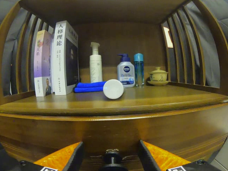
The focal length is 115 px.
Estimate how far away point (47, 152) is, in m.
0.14
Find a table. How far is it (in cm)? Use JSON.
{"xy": [152, 102], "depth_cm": 16.7}
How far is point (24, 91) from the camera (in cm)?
27.4
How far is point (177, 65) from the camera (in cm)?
39.3
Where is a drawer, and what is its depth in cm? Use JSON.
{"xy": [110, 136], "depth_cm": 13.9}
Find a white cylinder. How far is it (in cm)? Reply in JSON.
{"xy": [113, 89], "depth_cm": 20.3}
